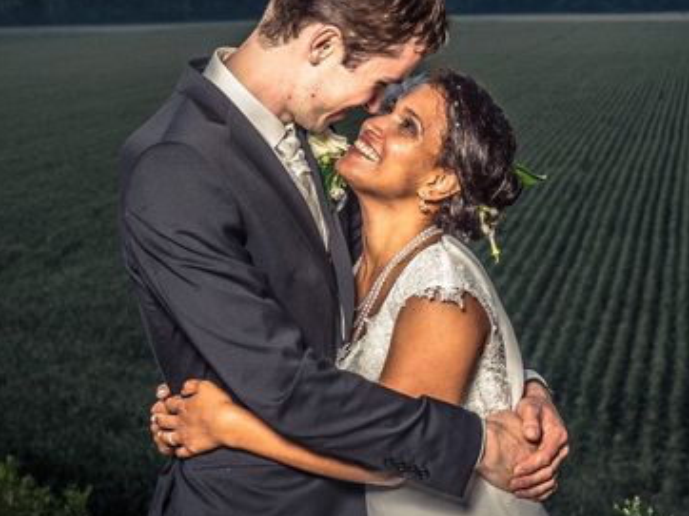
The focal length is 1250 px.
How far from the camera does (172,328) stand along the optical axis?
2.81m

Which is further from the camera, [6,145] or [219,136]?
[6,145]

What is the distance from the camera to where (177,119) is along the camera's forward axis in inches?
109

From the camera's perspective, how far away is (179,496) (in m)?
2.92

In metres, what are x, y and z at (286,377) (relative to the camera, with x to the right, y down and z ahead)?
(-0.12, 0.24, 2.55)

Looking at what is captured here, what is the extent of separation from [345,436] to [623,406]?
42.9 ft

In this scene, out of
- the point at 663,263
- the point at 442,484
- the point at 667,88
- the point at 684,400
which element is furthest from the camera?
the point at 667,88

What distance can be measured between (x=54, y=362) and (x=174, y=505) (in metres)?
15.8

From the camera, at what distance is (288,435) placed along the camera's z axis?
2.60 metres

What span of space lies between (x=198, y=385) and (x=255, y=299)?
29 centimetres

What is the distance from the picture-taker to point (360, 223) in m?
3.56

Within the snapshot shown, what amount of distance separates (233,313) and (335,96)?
25.3 inches

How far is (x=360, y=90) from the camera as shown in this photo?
2.93m

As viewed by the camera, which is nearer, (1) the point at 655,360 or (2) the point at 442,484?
(2) the point at 442,484

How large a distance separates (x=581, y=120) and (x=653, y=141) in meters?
8.53

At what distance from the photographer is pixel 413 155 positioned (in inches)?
126

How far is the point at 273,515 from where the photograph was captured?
2787 mm

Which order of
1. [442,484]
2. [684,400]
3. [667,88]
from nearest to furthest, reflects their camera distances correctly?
[442,484] → [684,400] → [667,88]

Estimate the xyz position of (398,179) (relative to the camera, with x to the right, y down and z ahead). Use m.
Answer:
(0.14, -0.20, 3.21)

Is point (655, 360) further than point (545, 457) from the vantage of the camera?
Yes

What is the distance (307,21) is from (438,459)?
40.5 inches

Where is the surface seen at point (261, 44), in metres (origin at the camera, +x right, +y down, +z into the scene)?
(-0.19, -0.50, 2.91)

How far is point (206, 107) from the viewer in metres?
2.82
